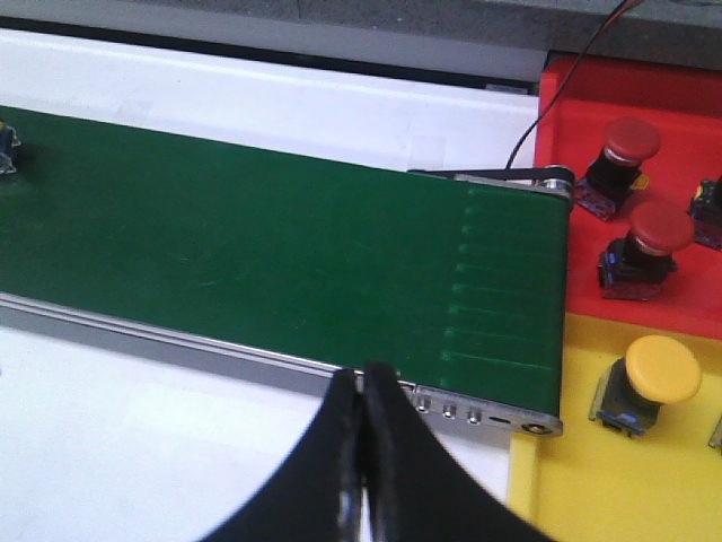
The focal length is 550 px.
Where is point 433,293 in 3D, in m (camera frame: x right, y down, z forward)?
(0.046, 0.021, 0.335)

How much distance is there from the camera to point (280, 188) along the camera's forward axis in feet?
1.243

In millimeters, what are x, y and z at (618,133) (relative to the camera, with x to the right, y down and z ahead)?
(179, -85, 384)

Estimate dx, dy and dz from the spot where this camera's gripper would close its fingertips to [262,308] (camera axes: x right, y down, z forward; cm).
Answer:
(-6.0, -0.2, 21.7)

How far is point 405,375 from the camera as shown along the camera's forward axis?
0.309 meters

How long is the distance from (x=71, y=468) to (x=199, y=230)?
172mm

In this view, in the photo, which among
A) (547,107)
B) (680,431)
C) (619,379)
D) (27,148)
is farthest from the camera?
(547,107)

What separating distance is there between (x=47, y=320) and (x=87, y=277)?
98mm

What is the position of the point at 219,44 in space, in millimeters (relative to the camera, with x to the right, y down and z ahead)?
(-139, -215, 563)

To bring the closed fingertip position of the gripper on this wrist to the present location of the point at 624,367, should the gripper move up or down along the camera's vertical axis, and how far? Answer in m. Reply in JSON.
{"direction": "down", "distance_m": 0.032}

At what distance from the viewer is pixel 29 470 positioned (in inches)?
14.14

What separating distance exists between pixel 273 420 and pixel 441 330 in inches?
5.20

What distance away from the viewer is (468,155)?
1.577 ft

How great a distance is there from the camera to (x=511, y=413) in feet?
0.971

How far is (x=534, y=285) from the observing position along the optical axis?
335 millimetres

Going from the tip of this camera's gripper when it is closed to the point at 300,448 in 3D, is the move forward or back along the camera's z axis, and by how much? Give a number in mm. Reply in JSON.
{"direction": "back", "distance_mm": 35}

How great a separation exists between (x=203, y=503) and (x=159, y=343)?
11.6 centimetres

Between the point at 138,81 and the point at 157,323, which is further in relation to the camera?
the point at 138,81

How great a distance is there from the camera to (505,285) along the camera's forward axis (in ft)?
1.101

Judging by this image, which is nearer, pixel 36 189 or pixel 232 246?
pixel 232 246

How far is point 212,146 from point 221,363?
0.506ft

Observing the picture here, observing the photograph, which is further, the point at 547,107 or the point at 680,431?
the point at 547,107

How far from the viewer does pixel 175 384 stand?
0.385 metres

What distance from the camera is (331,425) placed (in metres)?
0.087

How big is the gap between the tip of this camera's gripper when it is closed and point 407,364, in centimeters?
19.9

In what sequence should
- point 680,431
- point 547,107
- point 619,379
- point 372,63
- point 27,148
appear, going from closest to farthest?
point 619,379, point 680,431, point 27,148, point 547,107, point 372,63

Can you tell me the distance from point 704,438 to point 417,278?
0.206m
